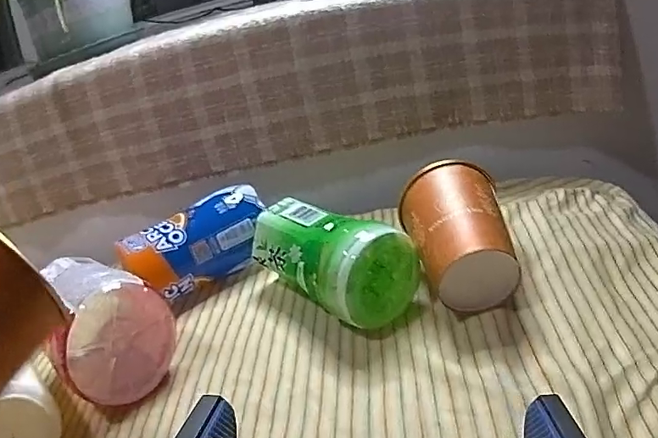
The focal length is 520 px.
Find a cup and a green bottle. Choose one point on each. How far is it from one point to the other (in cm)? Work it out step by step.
Cup: at (449, 207), depth ≈ 31.7 cm
Green bottle: at (359, 268), depth ≈ 30.1 cm
Gap across the image ≈ 6.6 cm
Depth gap = 31.7 − 30.1 = 1.6 cm
Distance = √(gap across the image² + depth gap²) = √(6.6² + 1.6²) = 6.8 cm
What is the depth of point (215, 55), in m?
0.398
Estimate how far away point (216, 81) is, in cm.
40.9
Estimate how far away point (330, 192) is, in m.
0.477
